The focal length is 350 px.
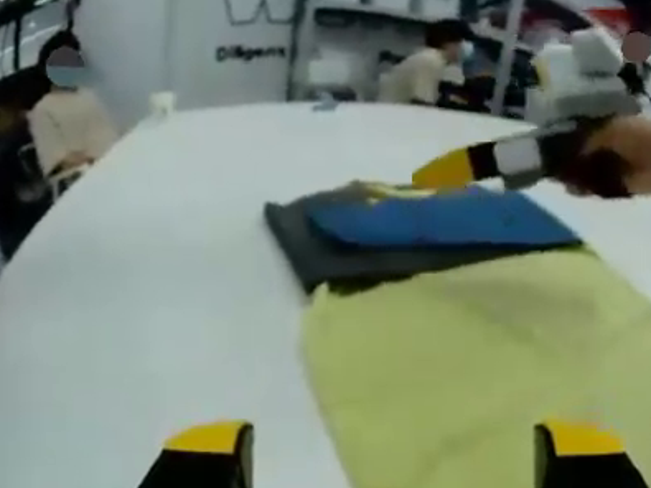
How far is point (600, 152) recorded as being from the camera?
200mm

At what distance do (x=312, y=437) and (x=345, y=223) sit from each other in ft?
0.703

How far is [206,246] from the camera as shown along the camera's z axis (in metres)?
0.324

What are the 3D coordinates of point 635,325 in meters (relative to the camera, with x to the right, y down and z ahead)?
(0.287, 0.072, 0.226)

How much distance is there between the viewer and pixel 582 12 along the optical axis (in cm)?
195.7

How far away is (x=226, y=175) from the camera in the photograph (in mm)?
482

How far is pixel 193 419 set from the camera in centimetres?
17.1

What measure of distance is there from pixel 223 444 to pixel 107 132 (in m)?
2.561

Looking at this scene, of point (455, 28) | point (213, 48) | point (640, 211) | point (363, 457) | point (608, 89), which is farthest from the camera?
point (213, 48)

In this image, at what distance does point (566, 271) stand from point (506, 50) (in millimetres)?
2633

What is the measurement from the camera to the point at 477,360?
207 millimetres

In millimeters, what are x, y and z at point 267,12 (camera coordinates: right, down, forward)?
(-530, -1769, 2253)

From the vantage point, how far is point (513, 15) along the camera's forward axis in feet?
6.563

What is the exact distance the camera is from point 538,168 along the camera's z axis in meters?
0.214

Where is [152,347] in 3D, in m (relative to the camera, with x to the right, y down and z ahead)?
(-0.123, 0.067, 0.215)

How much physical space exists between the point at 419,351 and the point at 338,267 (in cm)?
9.5

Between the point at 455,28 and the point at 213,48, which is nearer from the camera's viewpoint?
the point at 455,28

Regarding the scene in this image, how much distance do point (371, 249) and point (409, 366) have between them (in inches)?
5.05

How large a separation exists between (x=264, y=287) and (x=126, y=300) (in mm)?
120

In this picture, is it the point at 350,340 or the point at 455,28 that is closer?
the point at 350,340

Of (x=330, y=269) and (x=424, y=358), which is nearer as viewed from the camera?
(x=424, y=358)

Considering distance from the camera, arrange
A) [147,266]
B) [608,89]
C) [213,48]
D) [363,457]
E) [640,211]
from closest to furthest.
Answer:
[363,457] < [608,89] < [147,266] < [640,211] < [213,48]

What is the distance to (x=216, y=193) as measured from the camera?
426 mm
